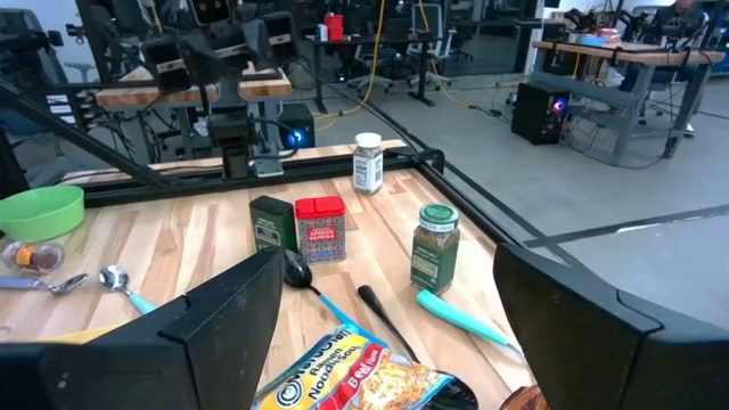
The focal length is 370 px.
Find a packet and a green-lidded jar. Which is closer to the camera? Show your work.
Packet: pixel (350, 375), depth ≈ 30.0 cm
Green-lidded jar: pixel (436, 237), depth ≈ 41.9 cm
Comparison: 30.0 < 41.9
Closer: packet
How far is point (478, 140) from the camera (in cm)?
356.6
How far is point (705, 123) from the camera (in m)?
3.98
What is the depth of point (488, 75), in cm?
561.1
